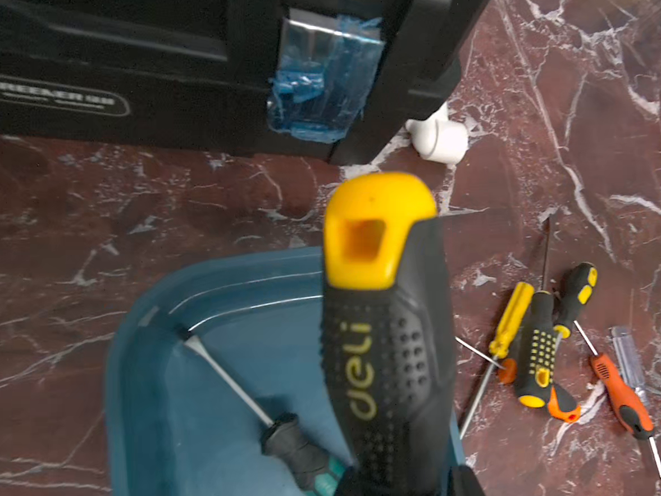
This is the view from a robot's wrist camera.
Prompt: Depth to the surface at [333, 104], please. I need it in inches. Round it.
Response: 8 inches from the camera.

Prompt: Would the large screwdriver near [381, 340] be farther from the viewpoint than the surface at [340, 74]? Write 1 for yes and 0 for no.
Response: 0

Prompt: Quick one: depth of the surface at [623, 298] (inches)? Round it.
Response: Its depth is about 14 inches.

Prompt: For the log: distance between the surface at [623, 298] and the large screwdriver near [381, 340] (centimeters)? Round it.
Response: Roughly 43 centimeters.

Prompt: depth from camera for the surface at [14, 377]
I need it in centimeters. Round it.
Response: I'd estimate 23 centimeters.

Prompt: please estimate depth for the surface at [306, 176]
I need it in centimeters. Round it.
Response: Approximately 30 centimeters.

